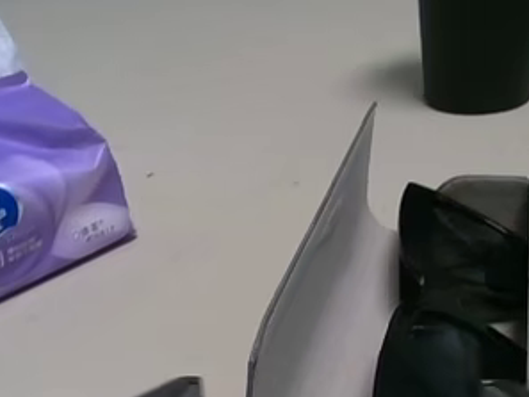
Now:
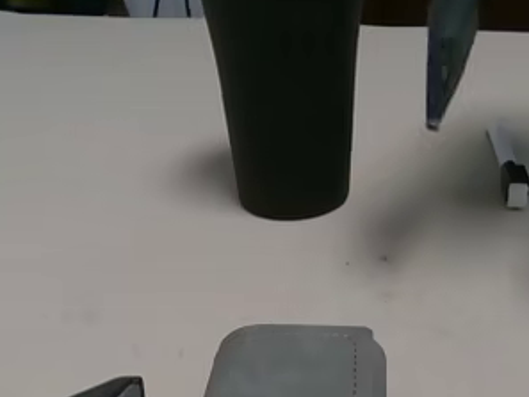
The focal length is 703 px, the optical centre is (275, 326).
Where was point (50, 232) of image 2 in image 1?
[250, 125]
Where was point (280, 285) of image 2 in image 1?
[472, 163]
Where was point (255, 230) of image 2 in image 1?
[440, 124]
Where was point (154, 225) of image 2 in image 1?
[345, 119]
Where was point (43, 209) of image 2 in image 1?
[241, 108]
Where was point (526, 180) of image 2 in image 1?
out of view
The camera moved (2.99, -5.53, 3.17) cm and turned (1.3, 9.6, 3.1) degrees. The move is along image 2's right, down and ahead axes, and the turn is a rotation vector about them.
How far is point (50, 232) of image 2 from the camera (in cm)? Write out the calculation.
Same point in image 1: (250, 125)
Lens distortion: small
Without the rotation = (250, 125) rotated by (-1.3, -9.6, -3.1) degrees = (120, 143)
Disparity in y = 143 - 232 = -89 px
Pixels from centre = 143 - 326 = -183 px
Depth = (focal length * move down - pixels from centre * move ahead) / disparity = (703 * (-5.53) - (-183) * 3.17) / (-89) = (-3887.59 - (-580.11)) / (-89) = -3307.48 / (-89) = 37.2 cm
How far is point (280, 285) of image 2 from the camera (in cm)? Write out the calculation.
Same point in image 1: (472, 163)
Lens distortion: small
Without the rotation = (472, 163) rotated by (-1.3, -9.6, -3.1) degrees = (341, 178)
Disparity in y = 178 - 285 = -107 px
Pixels from centre = 178 - 326 = -148 px
Depth = (focal length * move down - pixels from centre * move ahead) / disparity = (703 * (-5.53) - (-148) * 3.17) / (-107) = (-3887.59 - (-469.16)) / (-107) = -3418.43 / (-107) = 31.9 cm
